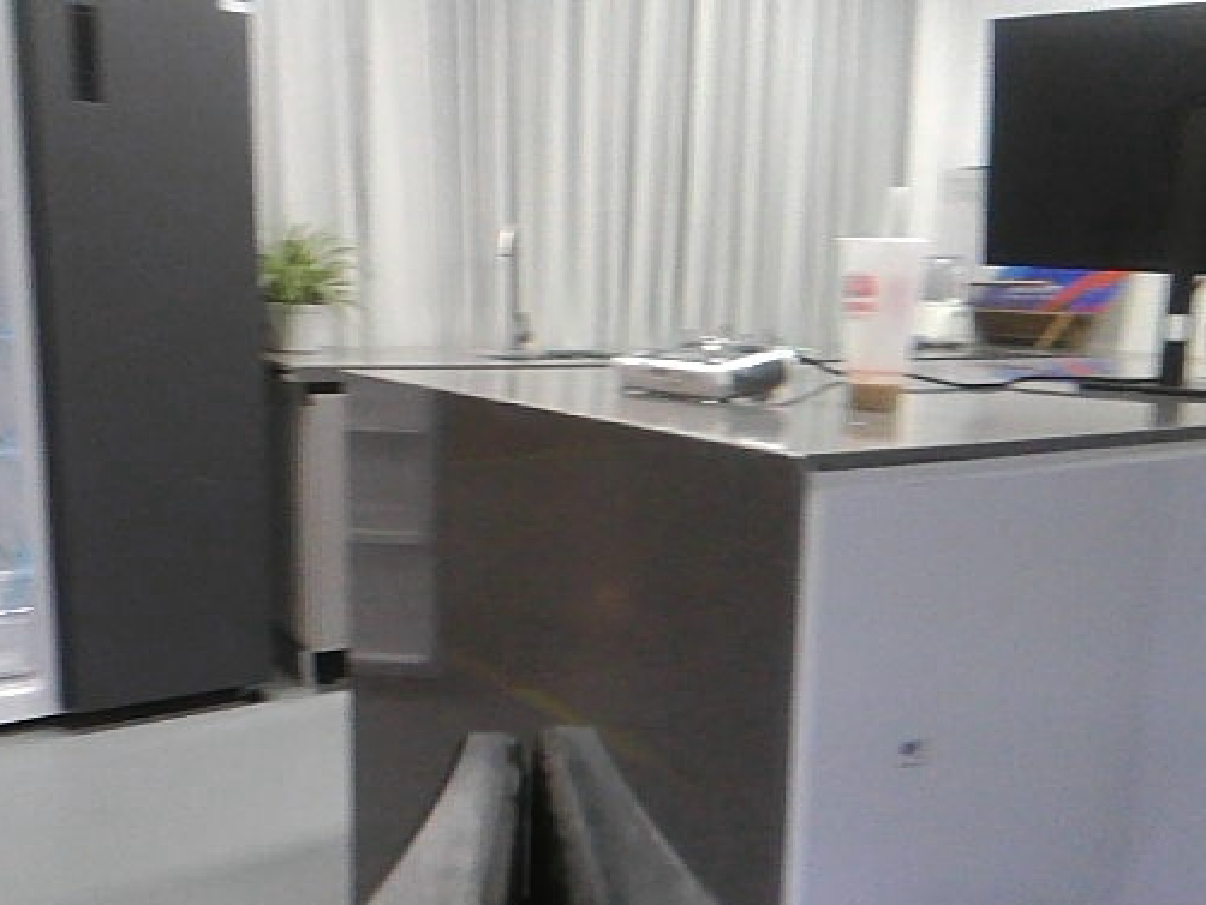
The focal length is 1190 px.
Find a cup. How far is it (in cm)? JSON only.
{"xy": [880, 265], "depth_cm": 121.2}
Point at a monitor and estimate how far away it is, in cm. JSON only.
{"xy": [1154, 130], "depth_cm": 159.3}
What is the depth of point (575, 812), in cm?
9.9
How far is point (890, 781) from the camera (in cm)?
137.3
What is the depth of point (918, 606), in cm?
132.6
